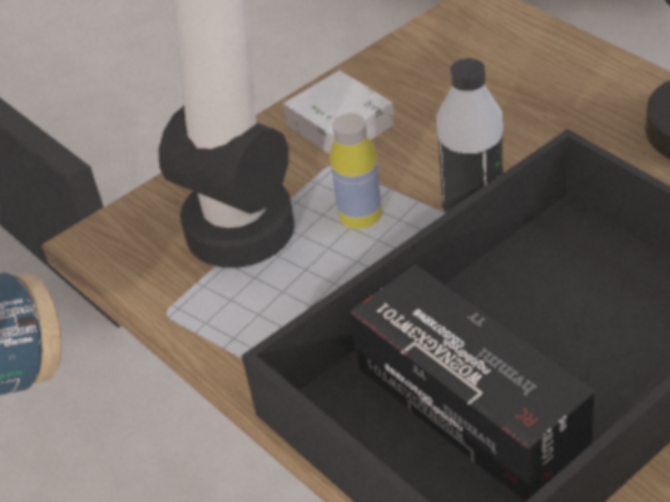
Based on this photo, what's the distance between point (284, 143) and the box near (333, 101)?
17 centimetres

Estimate the true distance between point (291, 489) and point (407, 220).
99 centimetres

Find the distance between the box near (333, 101) and the camera.
126 centimetres

Depth estimate for point (161, 409), please.
220 centimetres

How far apart, point to point, are point (37, 205) and point (581, 266)?
144 centimetres

For this image, determine the depth of point (332, 400).
102 centimetres

Find the distance between point (291, 489) and the camera.
204 centimetres

How far is point (161, 409) from point (332, 400)?
123 centimetres

